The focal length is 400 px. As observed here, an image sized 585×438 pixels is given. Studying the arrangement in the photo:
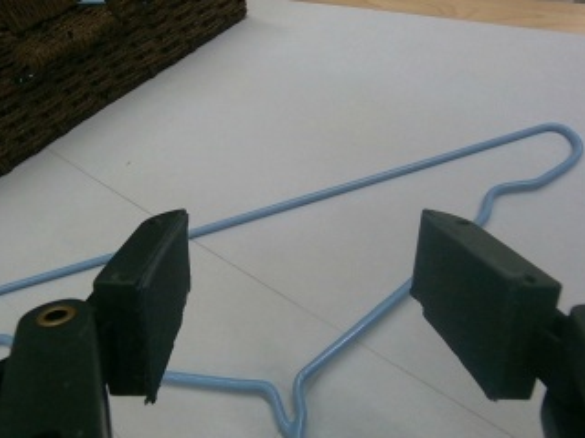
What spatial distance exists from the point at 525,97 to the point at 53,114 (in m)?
0.35

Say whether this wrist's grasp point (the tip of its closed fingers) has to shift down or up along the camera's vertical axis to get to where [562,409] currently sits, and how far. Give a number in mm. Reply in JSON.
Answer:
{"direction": "down", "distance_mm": 24}

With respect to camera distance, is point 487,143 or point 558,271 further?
point 487,143

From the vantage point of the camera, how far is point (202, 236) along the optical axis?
228 millimetres

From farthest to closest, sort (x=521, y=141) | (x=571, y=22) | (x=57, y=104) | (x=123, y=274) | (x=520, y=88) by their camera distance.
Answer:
(x=571, y=22), (x=57, y=104), (x=520, y=88), (x=521, y=141), (x=123, y=274)

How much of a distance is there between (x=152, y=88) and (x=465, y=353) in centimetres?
34.4

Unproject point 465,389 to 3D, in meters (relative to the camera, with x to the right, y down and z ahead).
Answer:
(0.067, 0.066, 0.158)

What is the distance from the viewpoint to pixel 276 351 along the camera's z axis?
0.583 ft

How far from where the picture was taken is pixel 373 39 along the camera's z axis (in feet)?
1.15

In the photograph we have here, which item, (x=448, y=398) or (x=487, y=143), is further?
(x=487, y=143)

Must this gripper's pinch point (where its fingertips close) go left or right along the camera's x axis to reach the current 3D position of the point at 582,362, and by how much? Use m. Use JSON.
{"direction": "right", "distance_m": 0.042}

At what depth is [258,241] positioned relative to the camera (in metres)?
0.22

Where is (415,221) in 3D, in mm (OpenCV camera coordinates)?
(65, 1, 215)

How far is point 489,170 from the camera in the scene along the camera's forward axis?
0.760ft

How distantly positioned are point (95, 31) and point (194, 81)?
8.6cm

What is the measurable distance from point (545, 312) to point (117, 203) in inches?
9.70

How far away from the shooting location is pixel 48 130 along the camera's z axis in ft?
1.02

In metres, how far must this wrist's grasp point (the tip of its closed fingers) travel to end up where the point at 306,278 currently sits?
0.09

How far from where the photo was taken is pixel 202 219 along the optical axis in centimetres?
23.7

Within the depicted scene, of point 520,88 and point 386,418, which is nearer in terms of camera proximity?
point 386,418

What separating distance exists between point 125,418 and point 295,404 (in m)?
0.07

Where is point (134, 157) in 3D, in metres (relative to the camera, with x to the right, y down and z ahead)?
(-0.117, -0.045, 0.287)

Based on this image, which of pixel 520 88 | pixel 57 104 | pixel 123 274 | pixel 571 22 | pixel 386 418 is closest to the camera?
pixel 123 274

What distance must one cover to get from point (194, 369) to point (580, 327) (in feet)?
0.50

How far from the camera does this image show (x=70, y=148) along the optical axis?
1.010 feet

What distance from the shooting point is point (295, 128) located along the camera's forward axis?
28.3cm

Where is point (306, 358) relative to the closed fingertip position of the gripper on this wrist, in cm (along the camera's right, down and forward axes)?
(0.4, 5.5, 6.1)
